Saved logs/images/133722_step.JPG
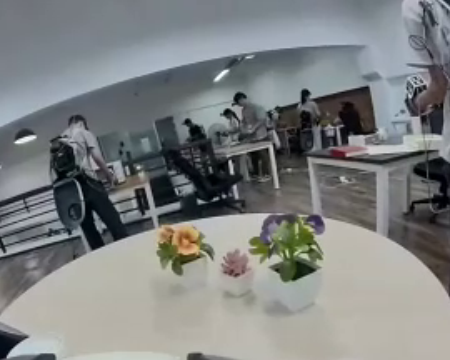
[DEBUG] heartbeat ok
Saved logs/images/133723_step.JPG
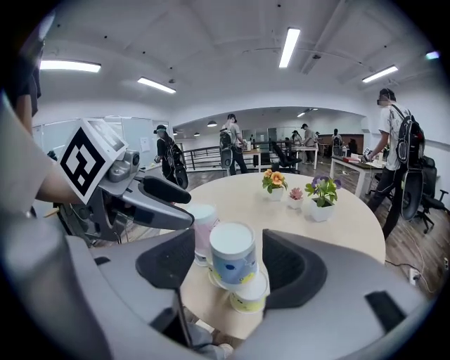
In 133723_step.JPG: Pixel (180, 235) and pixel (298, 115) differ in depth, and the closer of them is pixel (180, 235).
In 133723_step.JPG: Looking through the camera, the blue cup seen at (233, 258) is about 0.07 m away.
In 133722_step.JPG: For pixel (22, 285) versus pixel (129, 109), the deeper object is pixel (129, 109).
